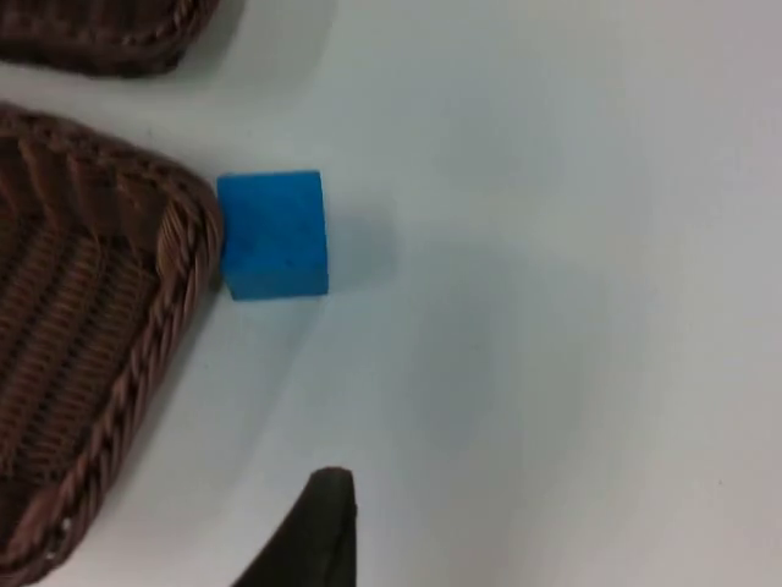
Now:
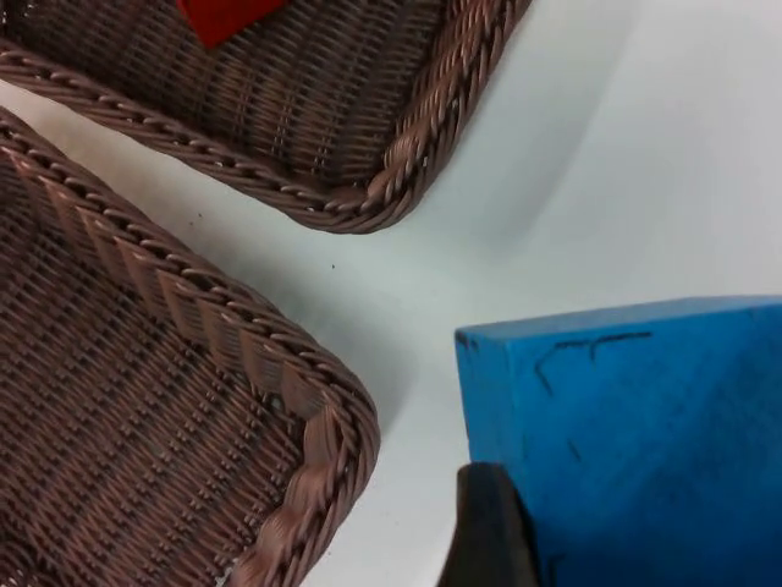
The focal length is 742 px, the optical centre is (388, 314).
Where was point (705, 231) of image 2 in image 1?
[456, 39]
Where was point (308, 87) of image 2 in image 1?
out of view
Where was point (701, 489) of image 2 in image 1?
out of view
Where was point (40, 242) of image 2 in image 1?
out of view
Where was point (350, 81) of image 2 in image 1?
out of view
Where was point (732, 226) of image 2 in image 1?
[475, 32]
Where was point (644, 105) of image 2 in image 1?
out of view
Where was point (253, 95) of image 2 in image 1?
out of view
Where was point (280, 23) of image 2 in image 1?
out of view
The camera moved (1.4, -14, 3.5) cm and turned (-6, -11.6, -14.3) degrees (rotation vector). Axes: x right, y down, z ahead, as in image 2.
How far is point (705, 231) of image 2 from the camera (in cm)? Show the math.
Same point in image 1: (456, 39)
Lens distortion: small
With the camera's turn undone = (456, 39) rotated by (6, 11.6, 14.3) degrees = (702, -22)
Parallax in y = -22 - 231 = -253 px
Pixels from centre = -22 - 314 = -336 px
Depth = (focal length * move down - pixels from centre * move ahead) / parallax = (742 * (-14) - (-336) * 3.5) / (-253) = (-10388 - (-1176)) / (-253) = -9212 / (-253) = 36.4 cm
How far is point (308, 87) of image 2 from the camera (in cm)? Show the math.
Same point in image 1: out of view, so can't triangulate
Depth ~ 37.8 cm
